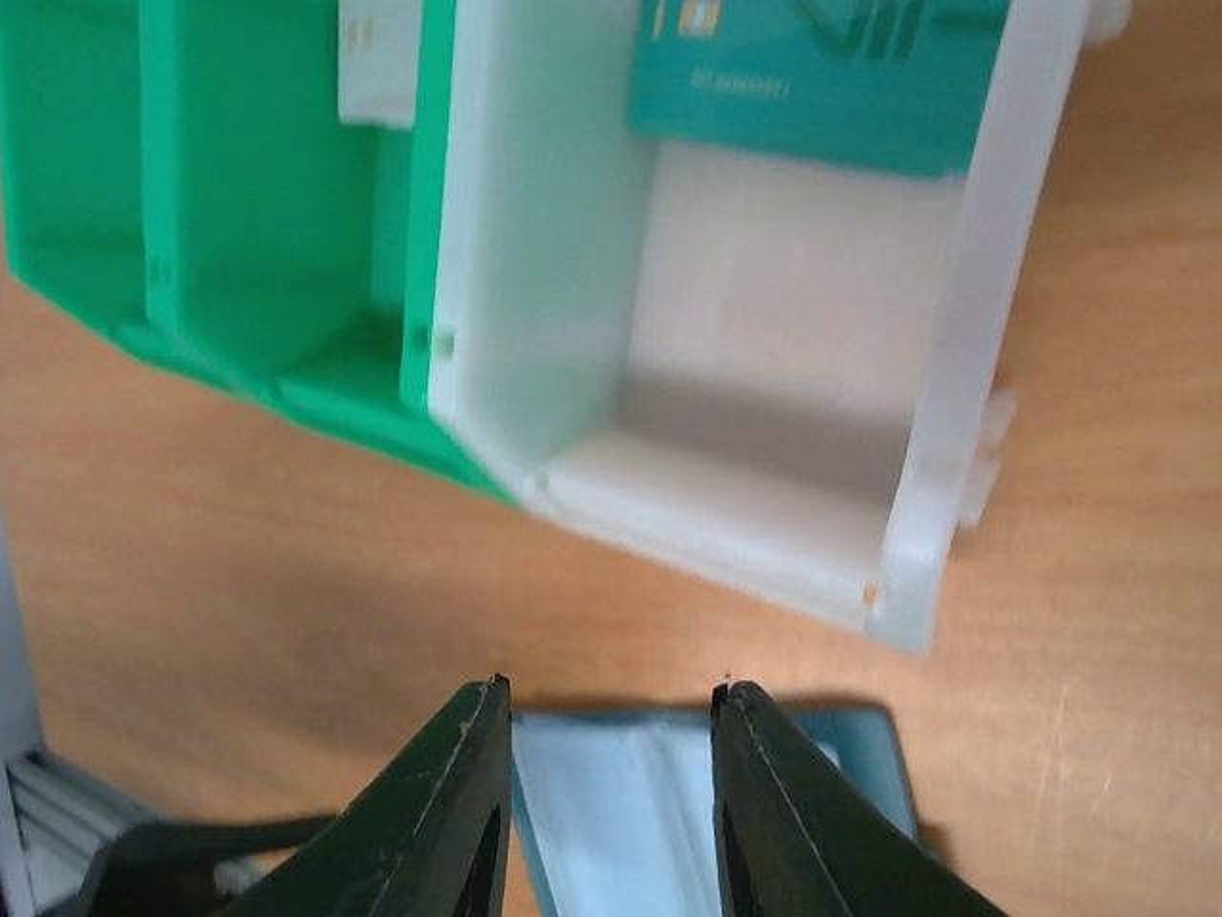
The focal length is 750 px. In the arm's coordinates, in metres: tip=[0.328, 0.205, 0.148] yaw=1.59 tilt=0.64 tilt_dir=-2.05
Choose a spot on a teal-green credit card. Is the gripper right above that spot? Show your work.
Teal-green credit card: at (867, 85)
Spot straight below the gripper: (843, 539)
Gap right in the image ≈ -0.003 m
Gap up in the image ≈ 0.105 m
Image right, in the arm's axes = (cos(yaw), sin(yaw)) = (cos(1.59), sin(1.59)) = (-0.019, 1.000)
Image up, in the arm's axes = (-sin(yaw), cos(yaw)) = (-1.000, -0.019)
Move = gap right × image right + gap up × image up = -0.003 × (-0.019, 1.000) + 0.105 × (-1.000, -0.019) = (-0.105, -0.005) m
Goal = tip + move = (0.328, 0.205) + (-0.105, -0.005) = (0.223, 0.200) m
Distance to move = √((-0.105)² + (-0.005)²) = 0.105 m
Lined up (within 0.02 m)? 0.105 ≥ 0.02, so no
